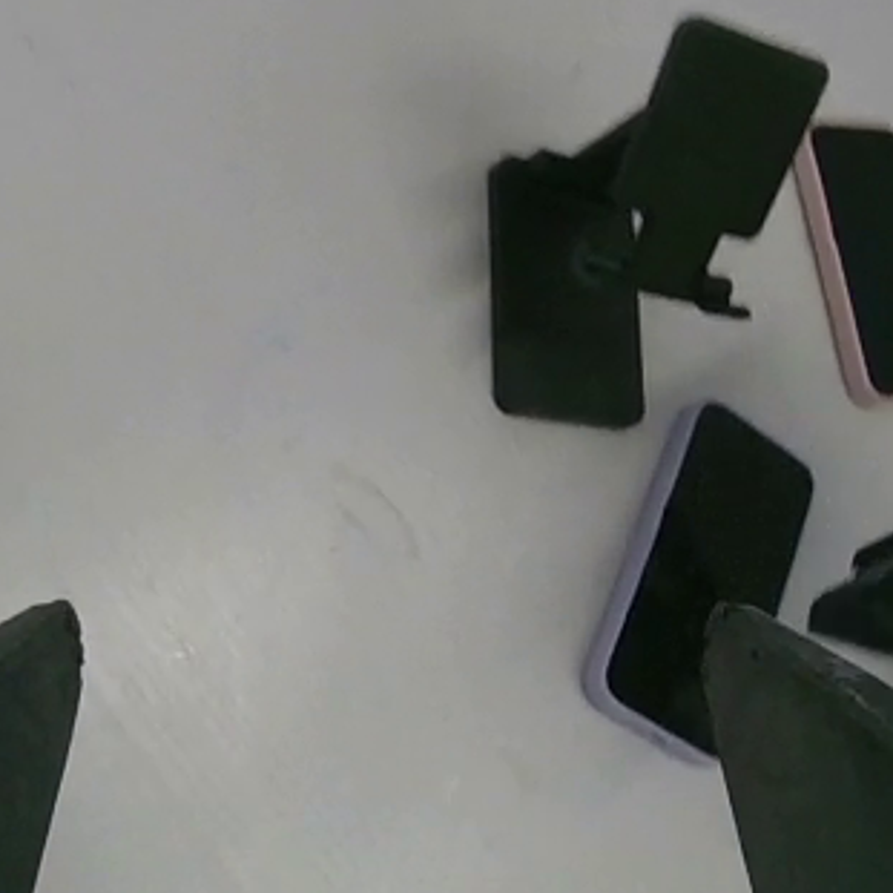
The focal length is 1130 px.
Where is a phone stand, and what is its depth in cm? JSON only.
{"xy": [564, 317], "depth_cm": 47.3}
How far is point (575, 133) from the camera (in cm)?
50.6
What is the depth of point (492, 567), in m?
0.44
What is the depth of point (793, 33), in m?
0.59
